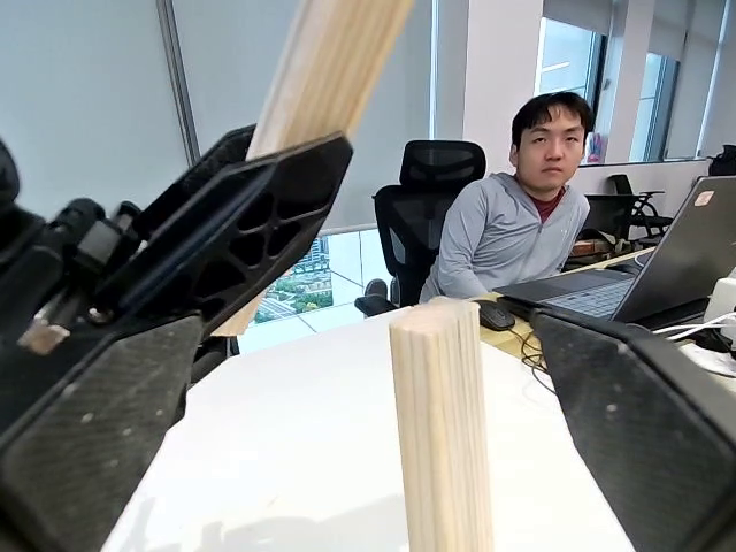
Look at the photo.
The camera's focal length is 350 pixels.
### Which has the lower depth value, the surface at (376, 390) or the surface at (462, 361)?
the surface at (462, 361)

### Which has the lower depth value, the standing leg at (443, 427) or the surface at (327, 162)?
the surface at (327, 162)

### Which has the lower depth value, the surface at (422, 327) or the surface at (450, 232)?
the surface at (422, 327)

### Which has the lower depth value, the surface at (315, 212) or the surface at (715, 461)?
the surface at (715, 461)

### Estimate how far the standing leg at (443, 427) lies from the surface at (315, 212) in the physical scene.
roughly 3.2 inches

